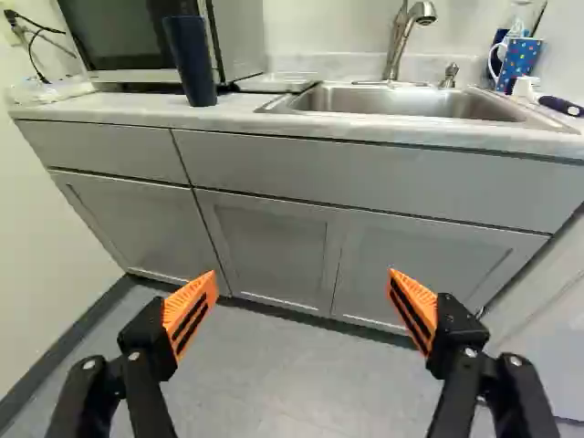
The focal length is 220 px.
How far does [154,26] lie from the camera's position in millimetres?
563

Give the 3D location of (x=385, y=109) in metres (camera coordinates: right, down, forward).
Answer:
(0.309, -0.434, 0.786)

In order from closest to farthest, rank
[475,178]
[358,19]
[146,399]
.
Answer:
[146,399], [475,178], [358,19]

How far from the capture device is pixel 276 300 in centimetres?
91.7

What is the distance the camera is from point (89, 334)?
0.924m

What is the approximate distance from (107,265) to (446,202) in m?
1.419

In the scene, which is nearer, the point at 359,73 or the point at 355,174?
the point at 355,174

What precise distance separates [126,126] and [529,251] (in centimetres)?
103.4

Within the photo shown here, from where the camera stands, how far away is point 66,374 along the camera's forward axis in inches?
31.73

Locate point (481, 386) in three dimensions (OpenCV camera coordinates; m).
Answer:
(0.086, 0.075, 0.101)

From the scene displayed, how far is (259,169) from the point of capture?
534 mm

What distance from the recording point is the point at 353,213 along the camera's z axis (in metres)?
0.550

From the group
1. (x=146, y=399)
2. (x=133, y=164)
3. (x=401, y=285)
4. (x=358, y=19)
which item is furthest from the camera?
(x=358, y=19)

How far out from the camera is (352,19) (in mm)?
774

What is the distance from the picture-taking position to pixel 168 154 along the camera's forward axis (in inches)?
22.52

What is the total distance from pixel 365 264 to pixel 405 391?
0.536 m

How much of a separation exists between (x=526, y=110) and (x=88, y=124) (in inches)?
42.62

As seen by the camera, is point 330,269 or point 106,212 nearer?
point 330,269

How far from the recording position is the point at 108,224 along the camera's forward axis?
869 millimetres

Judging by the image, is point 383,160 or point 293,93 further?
point 293,93

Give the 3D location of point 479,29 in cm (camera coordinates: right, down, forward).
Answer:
(60.9, -67.8, 70.6)

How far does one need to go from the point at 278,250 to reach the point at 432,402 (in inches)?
29.99

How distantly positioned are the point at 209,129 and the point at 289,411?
35.88 inches
